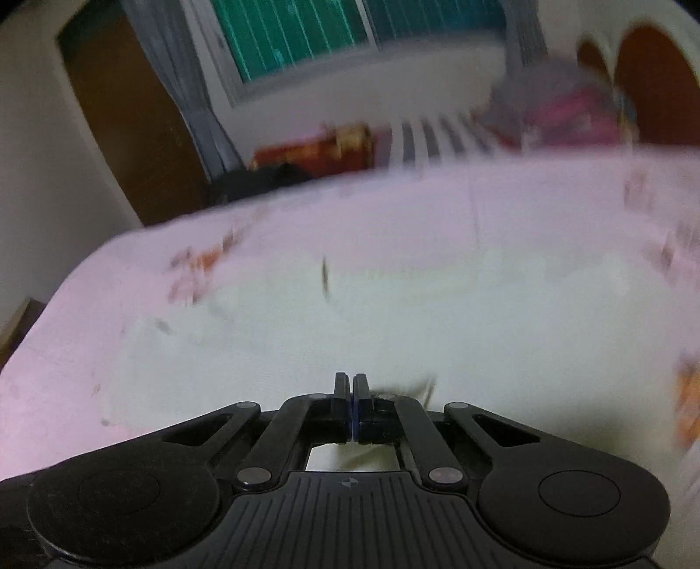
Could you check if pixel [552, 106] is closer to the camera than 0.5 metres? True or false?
False.
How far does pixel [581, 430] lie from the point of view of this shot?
0.14 metres.
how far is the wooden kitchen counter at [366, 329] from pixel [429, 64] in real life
I can't answer that: there isn't a wooden kitchen counter in the photo.
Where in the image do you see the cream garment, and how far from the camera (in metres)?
[393, 315], 0.25 metres
